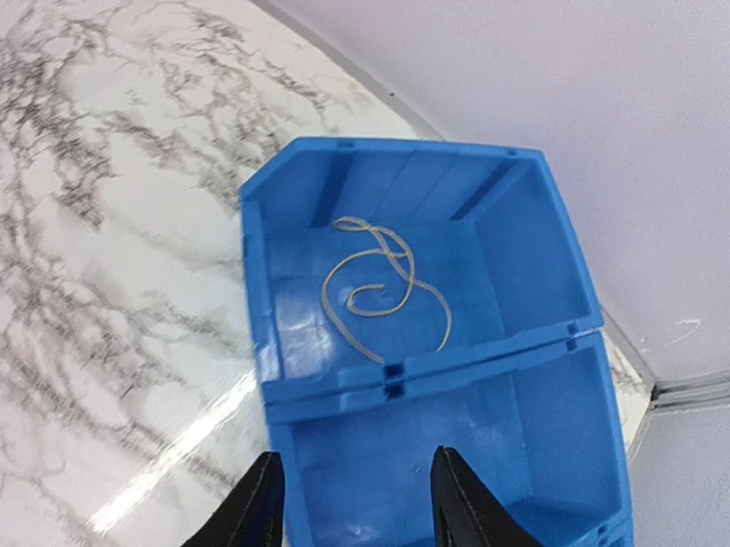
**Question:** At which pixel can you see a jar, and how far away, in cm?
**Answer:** I don't see the jar anywhere in the frame.

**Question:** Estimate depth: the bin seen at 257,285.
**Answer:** 25.5 cm

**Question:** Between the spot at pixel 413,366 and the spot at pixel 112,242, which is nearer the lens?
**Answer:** the spot at pixel 413,366

